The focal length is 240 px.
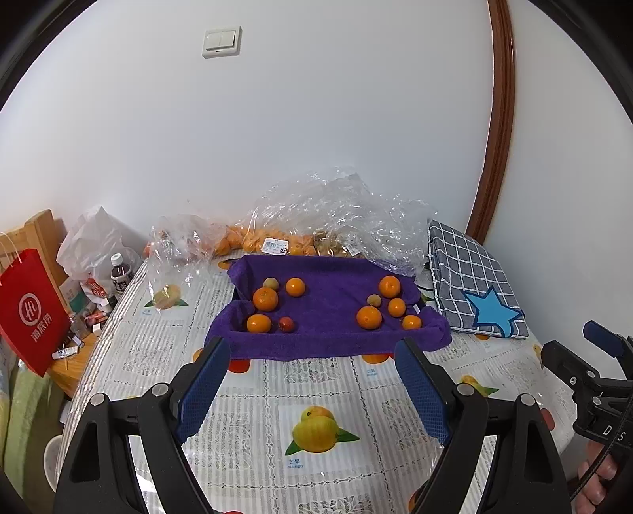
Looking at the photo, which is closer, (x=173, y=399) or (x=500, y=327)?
(x=173, y=399)

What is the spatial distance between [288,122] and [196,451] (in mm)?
644

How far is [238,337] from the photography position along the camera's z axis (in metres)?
0.31

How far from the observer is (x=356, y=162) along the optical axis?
0.57 m

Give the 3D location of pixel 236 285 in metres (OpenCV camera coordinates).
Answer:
(-0.128, 0.019, 0.398)

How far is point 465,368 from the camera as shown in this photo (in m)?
0.33

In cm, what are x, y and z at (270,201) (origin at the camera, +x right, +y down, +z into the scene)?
(-10.0, -17.1, 55.0)

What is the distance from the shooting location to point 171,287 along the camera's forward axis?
1.355 ft

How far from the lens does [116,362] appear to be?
0.866 ft

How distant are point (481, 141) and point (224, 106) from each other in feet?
2.47

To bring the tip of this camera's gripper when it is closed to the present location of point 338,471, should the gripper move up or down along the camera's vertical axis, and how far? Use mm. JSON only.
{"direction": "down", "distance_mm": 182}

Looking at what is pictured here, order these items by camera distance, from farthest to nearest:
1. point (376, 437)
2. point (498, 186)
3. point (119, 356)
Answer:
point (498, 186) → point (119, 356) → point (376, 437)

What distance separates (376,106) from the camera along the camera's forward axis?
0.49 metres

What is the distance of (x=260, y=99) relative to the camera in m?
0.46

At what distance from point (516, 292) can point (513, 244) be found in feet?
0.47

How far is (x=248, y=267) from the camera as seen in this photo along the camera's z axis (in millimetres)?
458

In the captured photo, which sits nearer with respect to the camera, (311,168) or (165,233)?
(165,233)

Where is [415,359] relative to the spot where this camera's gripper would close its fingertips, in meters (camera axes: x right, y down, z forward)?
(0.045, 0.002, -0.037)

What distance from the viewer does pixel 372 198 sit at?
1.640 feet

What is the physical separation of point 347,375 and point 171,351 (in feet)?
0.86

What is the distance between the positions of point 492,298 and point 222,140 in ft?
2.44

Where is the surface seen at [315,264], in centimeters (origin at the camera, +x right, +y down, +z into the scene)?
(0.7, -1.9, 49.8)

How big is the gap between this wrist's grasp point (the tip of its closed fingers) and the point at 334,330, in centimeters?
25.8

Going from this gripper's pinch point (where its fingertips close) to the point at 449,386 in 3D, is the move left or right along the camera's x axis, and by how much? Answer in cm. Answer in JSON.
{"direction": "right", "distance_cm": 5.1}

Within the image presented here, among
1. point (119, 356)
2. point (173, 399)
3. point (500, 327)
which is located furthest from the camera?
point (500, 327)

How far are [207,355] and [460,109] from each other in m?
0.81

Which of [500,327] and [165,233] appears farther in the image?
[165,233]
